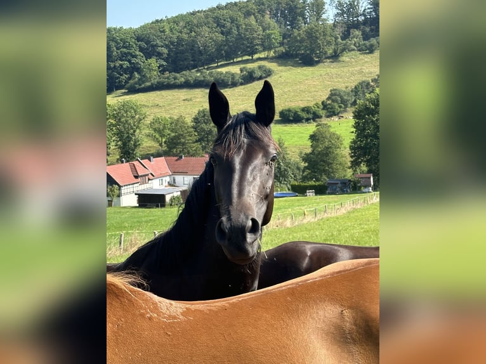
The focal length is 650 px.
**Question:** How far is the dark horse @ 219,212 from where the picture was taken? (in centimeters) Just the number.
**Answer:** 271

